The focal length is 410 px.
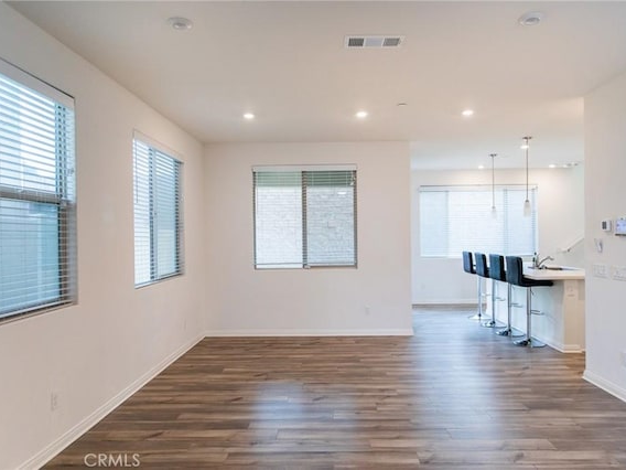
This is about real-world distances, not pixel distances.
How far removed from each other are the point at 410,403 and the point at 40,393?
8.47 ft

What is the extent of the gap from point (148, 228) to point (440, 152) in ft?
14.4

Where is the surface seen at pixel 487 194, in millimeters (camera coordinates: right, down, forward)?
(3481, -799, 7973)

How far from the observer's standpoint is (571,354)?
4.48 m

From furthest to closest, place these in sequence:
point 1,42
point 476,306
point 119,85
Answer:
point 476,306 → point 119,85 → point 1,42

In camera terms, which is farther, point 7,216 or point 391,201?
point 391,201

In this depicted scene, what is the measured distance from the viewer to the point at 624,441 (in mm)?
2598

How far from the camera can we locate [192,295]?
526cm

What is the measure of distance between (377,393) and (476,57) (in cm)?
278

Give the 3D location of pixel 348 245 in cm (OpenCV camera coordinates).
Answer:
(51, 15, 570)

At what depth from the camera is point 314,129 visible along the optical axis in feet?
16.2

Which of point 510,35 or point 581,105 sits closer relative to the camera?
point 510,35

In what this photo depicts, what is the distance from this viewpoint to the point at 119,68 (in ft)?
10.4

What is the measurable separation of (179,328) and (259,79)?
2.98 meters

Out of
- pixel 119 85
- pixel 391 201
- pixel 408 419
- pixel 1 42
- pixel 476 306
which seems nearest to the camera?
pixel 1 42

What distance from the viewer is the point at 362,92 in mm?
3605

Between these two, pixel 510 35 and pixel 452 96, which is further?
pixel 452 96

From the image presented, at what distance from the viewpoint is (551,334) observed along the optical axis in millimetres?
4864

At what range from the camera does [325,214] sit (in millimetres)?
5739

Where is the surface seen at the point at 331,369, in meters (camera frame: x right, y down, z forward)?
(0.19, 1.38, 4.19)

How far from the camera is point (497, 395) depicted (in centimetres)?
339

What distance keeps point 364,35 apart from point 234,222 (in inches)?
143

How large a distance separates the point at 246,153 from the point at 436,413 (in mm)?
4088
